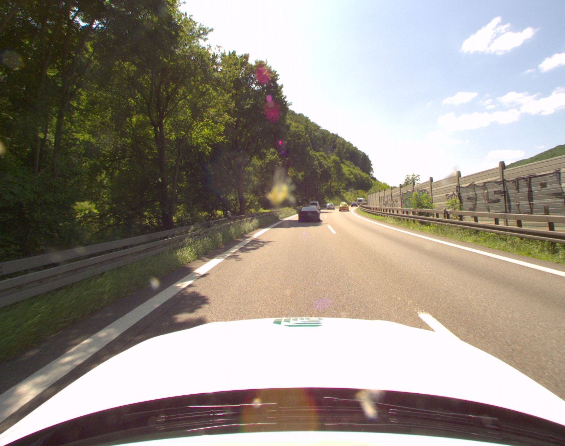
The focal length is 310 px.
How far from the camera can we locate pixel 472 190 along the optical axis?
51.4 feet

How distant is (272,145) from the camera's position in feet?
103

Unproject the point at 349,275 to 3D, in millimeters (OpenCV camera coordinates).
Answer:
(1422, 1077, 6476)

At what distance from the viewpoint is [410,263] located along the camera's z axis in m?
7.73

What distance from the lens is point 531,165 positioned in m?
11.4

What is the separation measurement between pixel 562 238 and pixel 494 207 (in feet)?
20.5

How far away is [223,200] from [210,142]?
7.29m

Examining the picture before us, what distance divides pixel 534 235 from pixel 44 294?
11939 mm

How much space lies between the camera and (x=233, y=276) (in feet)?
21.7

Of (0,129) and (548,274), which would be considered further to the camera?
(0,129)

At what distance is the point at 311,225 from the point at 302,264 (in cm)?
1454

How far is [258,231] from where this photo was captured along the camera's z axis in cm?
1766

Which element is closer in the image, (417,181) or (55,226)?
(55,226)

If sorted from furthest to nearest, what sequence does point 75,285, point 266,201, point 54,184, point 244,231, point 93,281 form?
point 266,201 → point 244,231 → point 54,184 → point 93,281 → point 75,285

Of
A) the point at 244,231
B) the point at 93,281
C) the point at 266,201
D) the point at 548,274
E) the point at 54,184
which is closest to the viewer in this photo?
the point at 93,281

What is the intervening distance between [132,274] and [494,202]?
1507cm

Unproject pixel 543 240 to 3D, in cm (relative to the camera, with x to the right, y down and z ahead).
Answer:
(796, 53, 907)

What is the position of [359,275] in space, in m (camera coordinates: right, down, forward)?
(1.62, 1.08, 6.44)

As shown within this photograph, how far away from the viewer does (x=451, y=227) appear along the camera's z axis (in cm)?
1408

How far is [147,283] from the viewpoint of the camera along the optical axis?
6.06 m

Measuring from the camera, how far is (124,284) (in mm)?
5458

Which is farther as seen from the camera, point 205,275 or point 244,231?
point 244,231

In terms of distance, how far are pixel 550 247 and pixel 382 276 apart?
5905 millimetres
